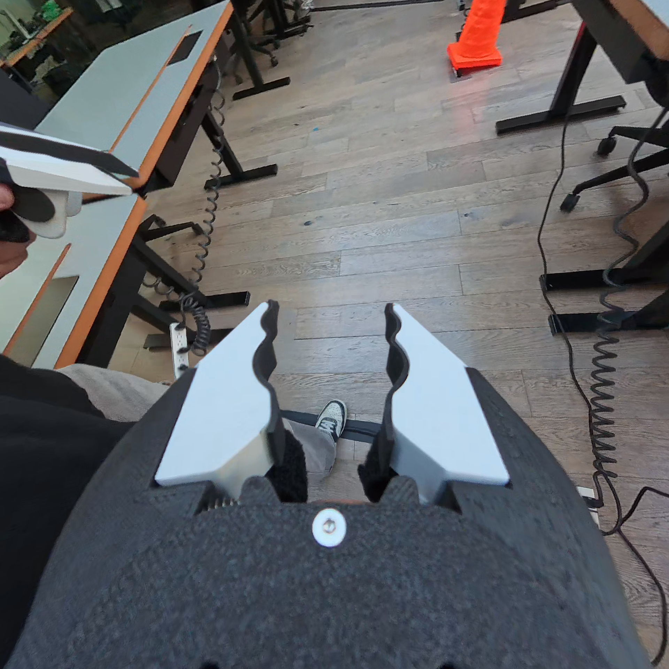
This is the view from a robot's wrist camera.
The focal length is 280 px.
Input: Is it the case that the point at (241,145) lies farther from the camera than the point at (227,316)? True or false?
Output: true
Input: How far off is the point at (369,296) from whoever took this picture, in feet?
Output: 4.3 ft
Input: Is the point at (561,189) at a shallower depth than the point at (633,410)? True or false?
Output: false
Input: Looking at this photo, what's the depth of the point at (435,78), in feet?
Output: 6.4 ft
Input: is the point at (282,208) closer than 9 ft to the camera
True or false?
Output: true
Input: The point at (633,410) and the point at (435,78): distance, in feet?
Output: 7.5 ft
